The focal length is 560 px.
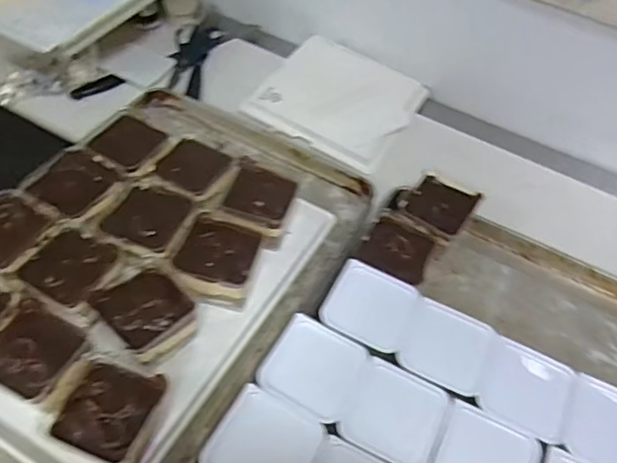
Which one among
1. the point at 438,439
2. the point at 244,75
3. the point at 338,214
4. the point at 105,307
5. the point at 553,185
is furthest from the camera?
the point at 244,75

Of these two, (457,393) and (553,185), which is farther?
(553,185)

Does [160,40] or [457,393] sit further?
[160,40]

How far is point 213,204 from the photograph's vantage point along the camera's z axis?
700 millimetres

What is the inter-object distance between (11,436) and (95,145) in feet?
1.165

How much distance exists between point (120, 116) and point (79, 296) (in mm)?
282

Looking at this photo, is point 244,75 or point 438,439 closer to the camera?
point 438,439

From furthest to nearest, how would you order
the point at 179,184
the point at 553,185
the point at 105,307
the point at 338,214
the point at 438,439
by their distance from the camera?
the point at 553,185
the point at 338,214
the point at 179,184
the point at 105,307
the point at 438,439

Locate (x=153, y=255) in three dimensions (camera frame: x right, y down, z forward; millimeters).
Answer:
(-173, 27, 645)

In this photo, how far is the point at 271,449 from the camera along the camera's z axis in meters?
0.538

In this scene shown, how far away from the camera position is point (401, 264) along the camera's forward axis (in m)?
0.687

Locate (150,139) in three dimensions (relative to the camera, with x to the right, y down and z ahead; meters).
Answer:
(-0.208, -0.122, 0.759)

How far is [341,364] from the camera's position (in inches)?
23.41

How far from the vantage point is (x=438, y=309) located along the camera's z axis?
641 mm

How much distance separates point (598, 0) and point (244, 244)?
0.567 m

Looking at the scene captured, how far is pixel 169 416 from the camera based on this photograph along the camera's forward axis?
60.5cm

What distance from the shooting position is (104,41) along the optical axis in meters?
0.997

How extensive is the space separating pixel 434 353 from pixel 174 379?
0.937 ft

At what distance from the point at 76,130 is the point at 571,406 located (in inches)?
30.01

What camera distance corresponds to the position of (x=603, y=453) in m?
0.544

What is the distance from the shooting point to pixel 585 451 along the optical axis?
1.792ft

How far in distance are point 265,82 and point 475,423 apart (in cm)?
64.8

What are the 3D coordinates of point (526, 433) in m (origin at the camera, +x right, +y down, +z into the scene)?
(0.220, 0.204, 0.559)
